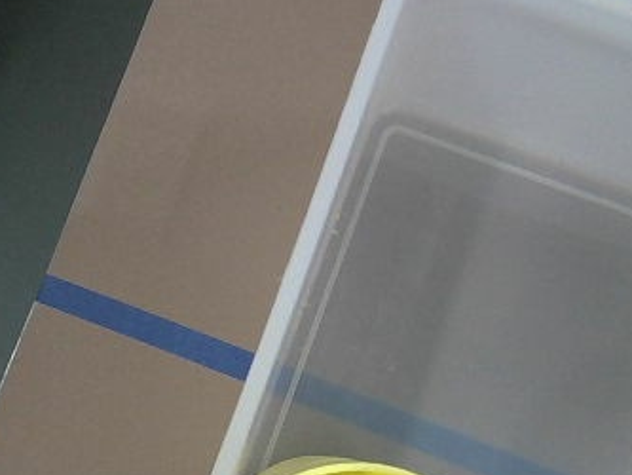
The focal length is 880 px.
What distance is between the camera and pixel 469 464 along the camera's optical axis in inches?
11.46

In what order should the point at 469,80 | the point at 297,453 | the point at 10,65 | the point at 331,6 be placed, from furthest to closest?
the point at 10,65 > the point at 331,6 > the point at 297,453 > the point at 469,80

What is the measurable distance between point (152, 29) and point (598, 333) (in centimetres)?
18.1

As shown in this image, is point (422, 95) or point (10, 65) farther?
point (10, 65)

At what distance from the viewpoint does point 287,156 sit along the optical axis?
0.30m

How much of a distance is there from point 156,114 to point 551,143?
13.0cm

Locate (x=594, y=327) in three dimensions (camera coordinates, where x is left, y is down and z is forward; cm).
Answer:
(-9.1, 3.0, 30.0)

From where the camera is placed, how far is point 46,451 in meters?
0.28

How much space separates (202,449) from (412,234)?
0.10 meters

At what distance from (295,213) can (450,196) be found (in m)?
0.05

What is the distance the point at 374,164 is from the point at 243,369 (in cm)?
8.2

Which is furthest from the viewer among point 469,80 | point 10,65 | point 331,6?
point 10,65

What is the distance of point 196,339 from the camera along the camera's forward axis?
0.954 feet

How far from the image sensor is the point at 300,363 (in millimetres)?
291

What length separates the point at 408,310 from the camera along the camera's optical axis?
0.30m

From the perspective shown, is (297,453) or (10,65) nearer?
(297,453)

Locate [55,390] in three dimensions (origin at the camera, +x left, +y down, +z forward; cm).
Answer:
(8.6, 5.1, 28.5)

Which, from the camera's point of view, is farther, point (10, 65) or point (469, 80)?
point (10, 65)

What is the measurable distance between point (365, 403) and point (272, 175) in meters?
0.08

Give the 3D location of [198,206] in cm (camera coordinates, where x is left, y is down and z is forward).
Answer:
(4.0, -1.1, 29.7)

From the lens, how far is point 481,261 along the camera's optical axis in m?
0.30

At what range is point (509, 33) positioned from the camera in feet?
0.76

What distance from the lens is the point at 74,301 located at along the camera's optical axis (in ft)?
0.95
